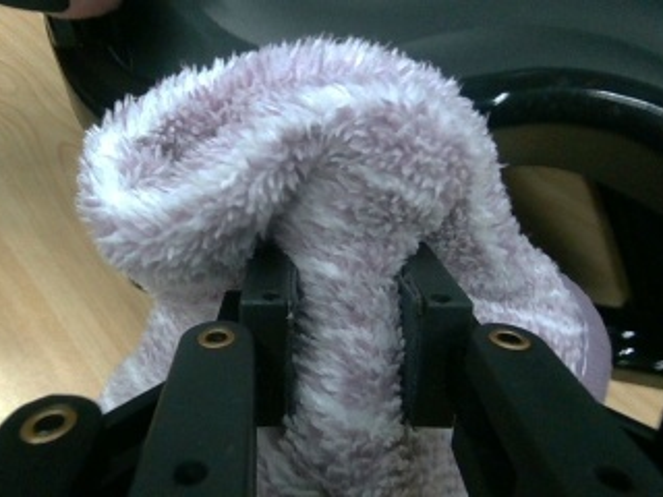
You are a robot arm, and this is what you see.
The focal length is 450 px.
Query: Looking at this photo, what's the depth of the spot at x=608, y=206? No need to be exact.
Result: Approximately 260 millimeters.
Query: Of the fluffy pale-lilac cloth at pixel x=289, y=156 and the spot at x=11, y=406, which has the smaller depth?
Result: That's the fluffy pale-lilac cloth at pixel x=289, y=156.
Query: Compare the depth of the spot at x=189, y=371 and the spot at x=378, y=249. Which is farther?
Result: I think the spot at x=378, y=249.
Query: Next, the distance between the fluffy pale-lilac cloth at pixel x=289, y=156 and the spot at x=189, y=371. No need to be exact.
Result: Approximately 43 millimeters.
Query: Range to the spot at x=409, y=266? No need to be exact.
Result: Roughly 91 millimeters.
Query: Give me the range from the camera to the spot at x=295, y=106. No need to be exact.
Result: The depth is 83 millimeters.
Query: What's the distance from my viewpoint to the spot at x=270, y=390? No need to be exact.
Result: 77 millimeters from the camera.
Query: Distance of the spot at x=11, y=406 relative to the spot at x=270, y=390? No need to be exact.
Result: About 132 millimeters apart.
